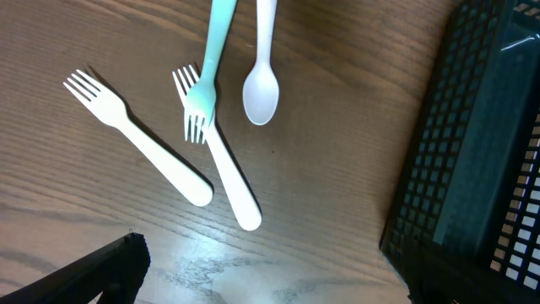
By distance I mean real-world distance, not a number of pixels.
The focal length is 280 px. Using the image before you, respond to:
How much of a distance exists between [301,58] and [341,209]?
15.2 cm

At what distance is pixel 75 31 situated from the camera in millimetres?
246

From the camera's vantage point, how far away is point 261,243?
265 mm

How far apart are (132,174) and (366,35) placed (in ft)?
0.852

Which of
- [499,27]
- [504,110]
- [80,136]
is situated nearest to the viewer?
[499,27]

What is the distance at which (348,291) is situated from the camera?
0.895 ft

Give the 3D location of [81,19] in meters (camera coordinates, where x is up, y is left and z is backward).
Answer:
(0.120, 0.173, -0.246)

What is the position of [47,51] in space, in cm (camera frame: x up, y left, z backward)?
(9.1, 20.3, -24.4)

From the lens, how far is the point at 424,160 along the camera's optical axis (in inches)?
9.37

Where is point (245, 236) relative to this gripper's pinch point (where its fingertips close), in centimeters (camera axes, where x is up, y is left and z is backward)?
(-4.6, 2.4, -16.8)

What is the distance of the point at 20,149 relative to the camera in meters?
0.245

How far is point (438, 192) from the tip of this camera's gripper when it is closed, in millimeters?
171

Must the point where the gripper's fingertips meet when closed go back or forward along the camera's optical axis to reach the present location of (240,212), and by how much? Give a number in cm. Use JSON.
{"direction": "forward", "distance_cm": 16.3}

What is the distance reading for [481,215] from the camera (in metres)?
0.277

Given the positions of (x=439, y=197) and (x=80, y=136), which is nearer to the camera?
(x=439, y=197)

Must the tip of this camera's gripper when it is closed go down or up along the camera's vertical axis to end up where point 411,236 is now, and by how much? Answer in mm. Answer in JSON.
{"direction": "down", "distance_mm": 36}

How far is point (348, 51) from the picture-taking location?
0.266 m

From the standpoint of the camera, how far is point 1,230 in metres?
0.246

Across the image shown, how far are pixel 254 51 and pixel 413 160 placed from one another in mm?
182

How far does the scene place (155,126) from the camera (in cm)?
25.4

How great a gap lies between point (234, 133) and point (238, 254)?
0.117 m

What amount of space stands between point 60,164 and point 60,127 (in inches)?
1.34

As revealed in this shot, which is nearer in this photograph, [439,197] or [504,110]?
[439,197]

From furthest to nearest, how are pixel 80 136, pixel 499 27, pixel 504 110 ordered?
pixel 504 110
pixel 80 136
pixel 499 27

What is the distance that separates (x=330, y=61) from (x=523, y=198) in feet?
0.722

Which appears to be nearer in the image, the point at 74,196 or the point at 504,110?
the point at 74,196

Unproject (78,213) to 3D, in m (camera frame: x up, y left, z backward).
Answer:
(-0.056, 0.179, -0.251)
